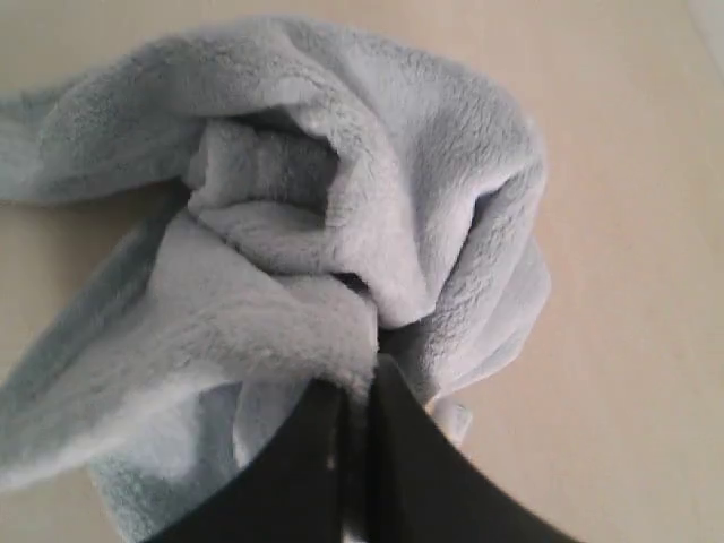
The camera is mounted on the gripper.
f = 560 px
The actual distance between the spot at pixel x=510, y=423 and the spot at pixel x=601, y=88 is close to 11 inches.
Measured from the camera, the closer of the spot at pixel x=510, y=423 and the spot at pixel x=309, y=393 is the spot at pixel x=309, y=393.
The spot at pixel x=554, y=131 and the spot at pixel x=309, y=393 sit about 15 inches from each other.
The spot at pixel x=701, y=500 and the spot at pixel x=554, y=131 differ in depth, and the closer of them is the spot at pixel x=701, y=500.
